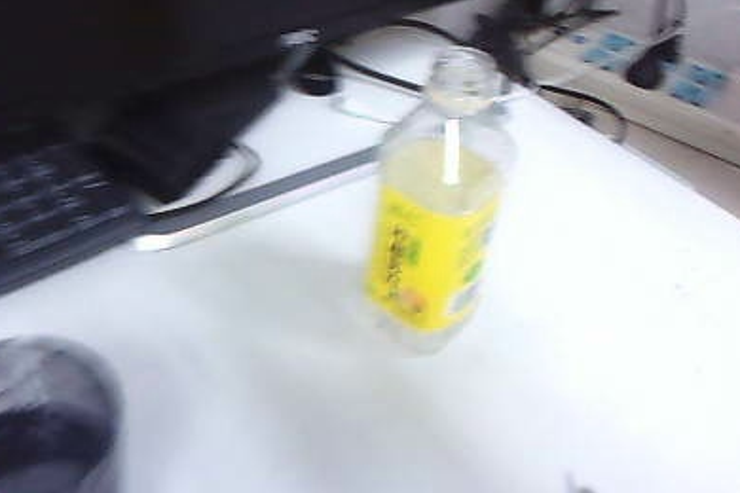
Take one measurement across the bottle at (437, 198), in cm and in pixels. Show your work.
Actual span ≈ 5.7 cm
Endpoints: (382, 184), (496, 213)
Apparent span = √((496 - 382)² + (213 - 184)²) = 118 px
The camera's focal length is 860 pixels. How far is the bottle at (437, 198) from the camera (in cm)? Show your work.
Distance from the camera = focal length · actual span / apparent span = 860 · 5.7 / 118 = 41.5 cm
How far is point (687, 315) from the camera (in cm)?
52.6
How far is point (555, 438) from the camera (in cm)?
44.5
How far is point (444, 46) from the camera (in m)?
0.76
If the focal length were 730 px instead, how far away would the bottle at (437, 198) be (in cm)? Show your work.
Distance from the camera = focal length · actual span / apparent span = 730 · 5.7 / 118 = 35.3 cm
